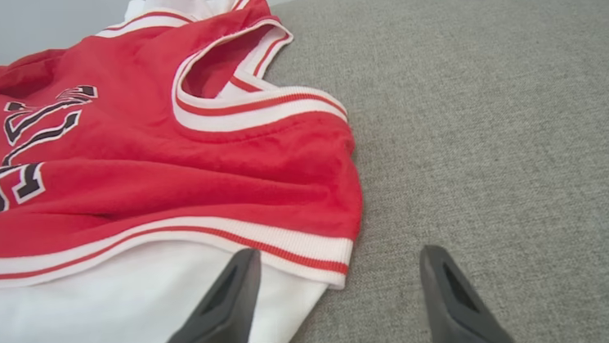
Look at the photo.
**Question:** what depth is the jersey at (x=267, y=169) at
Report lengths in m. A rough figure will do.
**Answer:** Approx. 0.16 metres.

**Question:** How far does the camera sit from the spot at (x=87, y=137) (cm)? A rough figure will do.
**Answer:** Approx. 22 centimetres.

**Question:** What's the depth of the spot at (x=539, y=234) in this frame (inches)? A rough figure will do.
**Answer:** Approx. 5 inches.

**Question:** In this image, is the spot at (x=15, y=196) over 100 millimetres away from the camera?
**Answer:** Yes.

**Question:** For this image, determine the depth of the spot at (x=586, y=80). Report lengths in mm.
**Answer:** Approx. 175 millimetres.

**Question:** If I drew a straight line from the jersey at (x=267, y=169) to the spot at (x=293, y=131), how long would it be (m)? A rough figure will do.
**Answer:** Approx. 0.02 metres.

